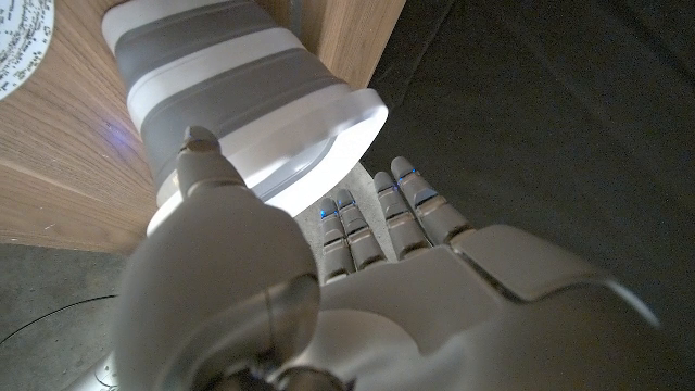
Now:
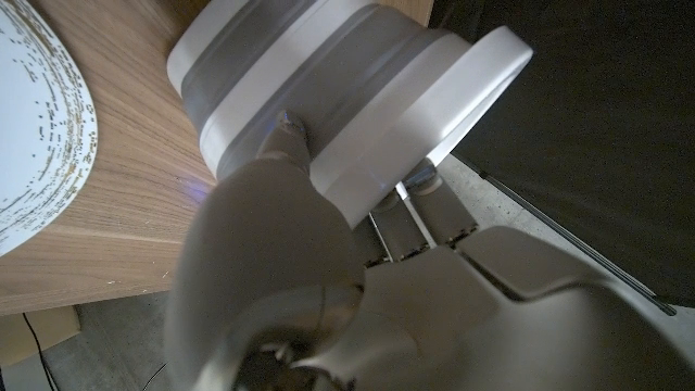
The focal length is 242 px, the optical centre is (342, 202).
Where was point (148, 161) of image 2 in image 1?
[82, 98]
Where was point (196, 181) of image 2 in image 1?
[126, 135]
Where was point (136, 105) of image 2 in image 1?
[92, 43]
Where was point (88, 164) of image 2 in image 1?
[18, 80]
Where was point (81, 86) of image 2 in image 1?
[49, 9]
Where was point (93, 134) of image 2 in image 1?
[39, 54]
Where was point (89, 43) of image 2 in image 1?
out of view
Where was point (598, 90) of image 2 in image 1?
[469, 161]
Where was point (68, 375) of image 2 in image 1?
out of view
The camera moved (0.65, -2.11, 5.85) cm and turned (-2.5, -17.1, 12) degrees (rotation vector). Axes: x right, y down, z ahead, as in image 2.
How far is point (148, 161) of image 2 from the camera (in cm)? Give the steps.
Same point in image 1: (82, 98)
Lens distortion: small, but non-square pixels can throw off triangulation
Depth ≈ 25.1 cm
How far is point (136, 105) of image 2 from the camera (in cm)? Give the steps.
Same point in image 1: (92, 43)
Lens distortion: small, but non-square pixels can throw off triangulation
Depth ≈ 21.0 cm
